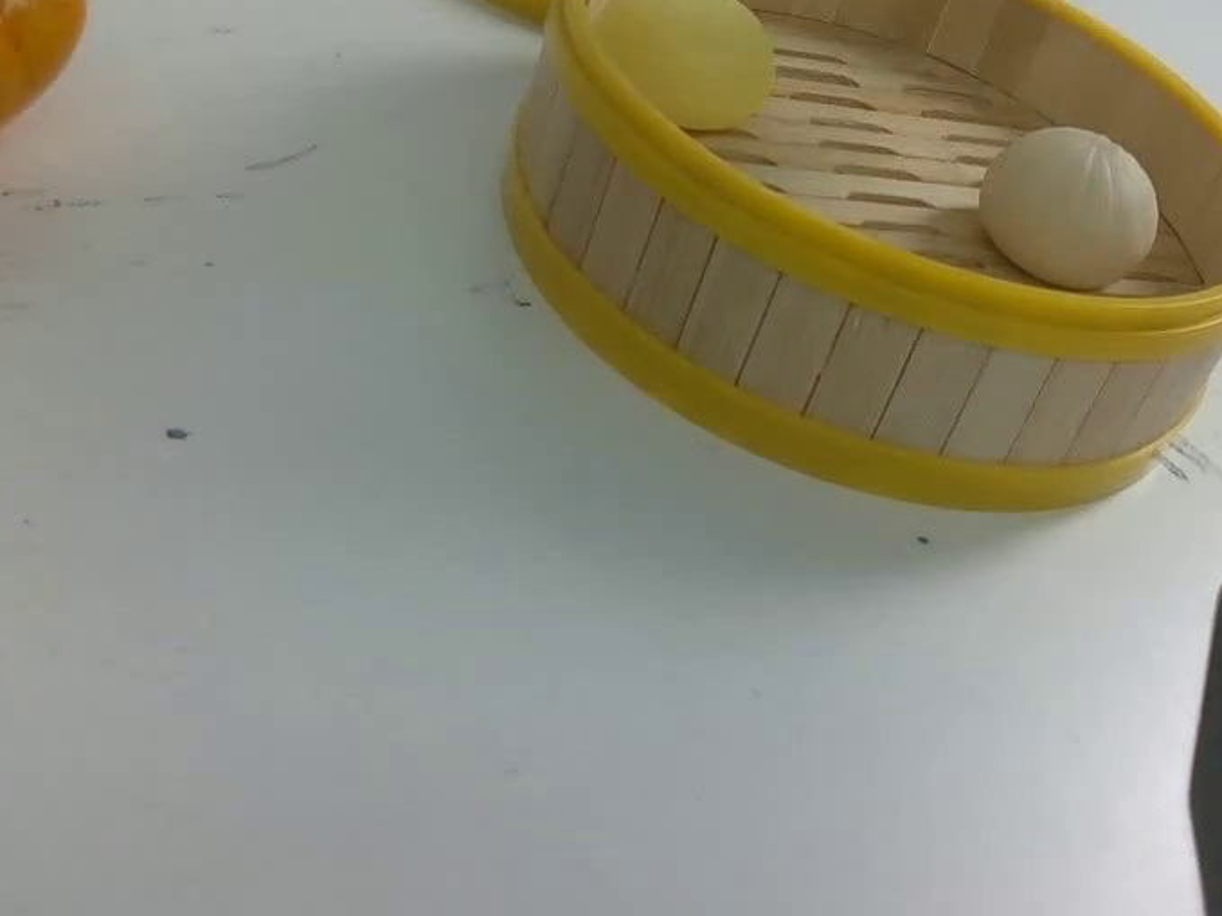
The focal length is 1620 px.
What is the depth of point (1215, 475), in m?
0.47
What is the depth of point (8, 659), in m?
0.30
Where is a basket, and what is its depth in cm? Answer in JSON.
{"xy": [762, 256], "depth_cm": 39.2}
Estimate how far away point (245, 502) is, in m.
0.35
